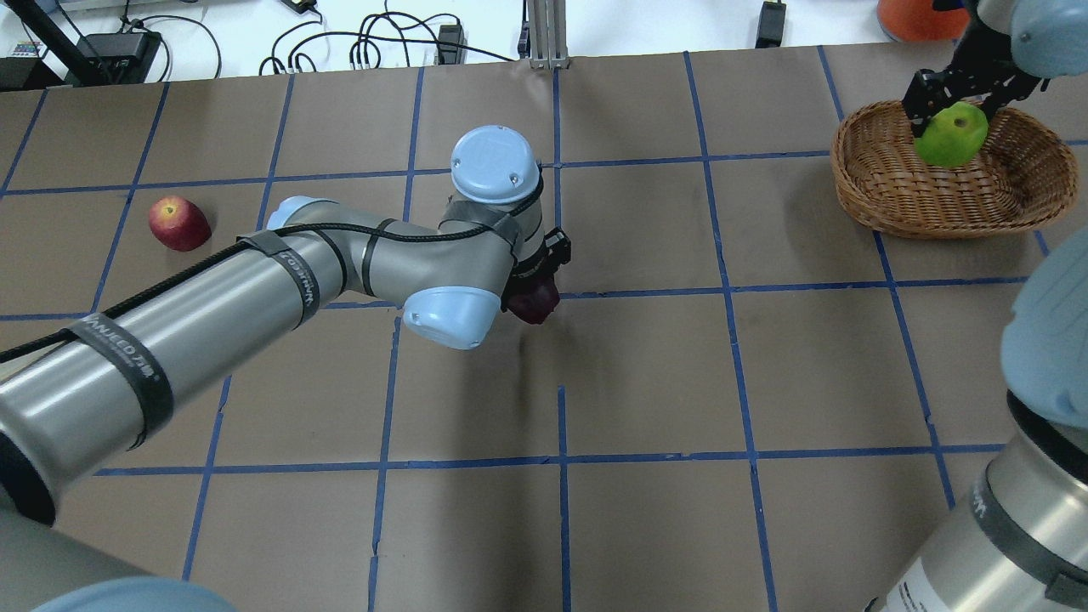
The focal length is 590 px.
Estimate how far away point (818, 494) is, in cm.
75.0
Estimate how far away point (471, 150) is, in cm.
52.2
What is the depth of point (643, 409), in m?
0.81
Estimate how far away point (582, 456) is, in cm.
78.5
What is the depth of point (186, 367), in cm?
36.7
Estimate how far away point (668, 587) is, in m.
0.71
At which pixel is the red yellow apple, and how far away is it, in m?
(179, 224), 0.908 m
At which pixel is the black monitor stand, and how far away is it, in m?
(110, 58), 1.227 m
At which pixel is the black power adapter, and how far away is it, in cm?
(772, 20), 115.8 cm
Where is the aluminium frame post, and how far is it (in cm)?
(548, 45), 102.2 cm
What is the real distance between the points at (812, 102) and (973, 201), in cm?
28.9
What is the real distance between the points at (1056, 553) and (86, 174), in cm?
134.4
